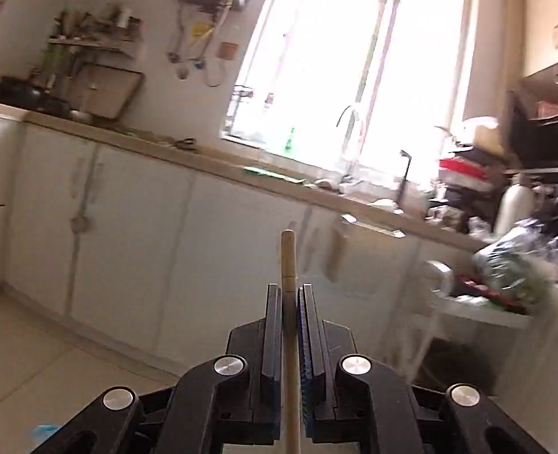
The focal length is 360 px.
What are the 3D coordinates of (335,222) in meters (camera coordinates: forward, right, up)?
(1.029, 0.164, 0.011)

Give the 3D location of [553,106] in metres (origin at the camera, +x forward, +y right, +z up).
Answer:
(1.211, 1.273, 0.536)

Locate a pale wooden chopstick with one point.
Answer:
[289, 257]

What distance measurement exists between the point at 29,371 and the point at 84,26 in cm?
158.3

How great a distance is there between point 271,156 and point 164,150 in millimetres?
634

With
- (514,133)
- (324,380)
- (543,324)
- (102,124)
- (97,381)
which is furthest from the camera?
(102,124)

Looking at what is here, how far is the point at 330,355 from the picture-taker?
0.089 meters

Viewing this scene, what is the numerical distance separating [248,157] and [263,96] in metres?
0.308

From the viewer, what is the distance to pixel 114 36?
1414 millimetres

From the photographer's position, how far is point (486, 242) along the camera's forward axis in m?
1.031

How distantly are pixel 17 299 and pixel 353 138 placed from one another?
165.2 centimetres

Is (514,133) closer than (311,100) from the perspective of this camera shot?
Yes

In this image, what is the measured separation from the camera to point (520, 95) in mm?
1403

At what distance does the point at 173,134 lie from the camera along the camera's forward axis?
1.569 meters

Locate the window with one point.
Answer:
(343, 61)

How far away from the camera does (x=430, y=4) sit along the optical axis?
1553mm

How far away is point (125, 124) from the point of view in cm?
154.8

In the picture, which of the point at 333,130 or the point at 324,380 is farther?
the point at 333,130

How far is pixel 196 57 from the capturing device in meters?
1.517
